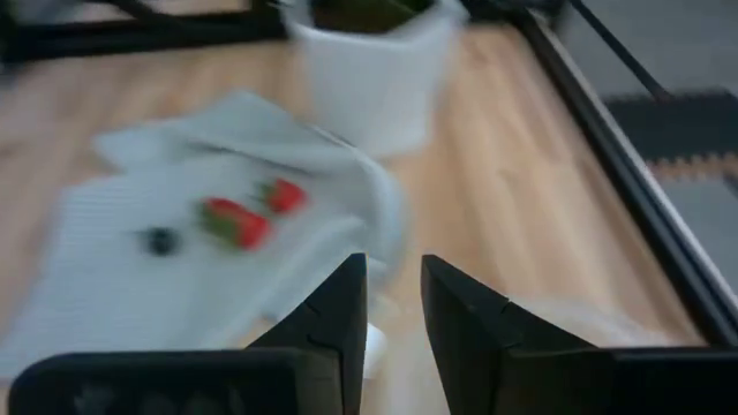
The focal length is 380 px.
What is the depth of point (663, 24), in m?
2.048
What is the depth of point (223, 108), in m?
0.430
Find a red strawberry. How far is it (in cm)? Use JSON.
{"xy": [285, 196], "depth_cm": 33.3}
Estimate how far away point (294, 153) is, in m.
0.349
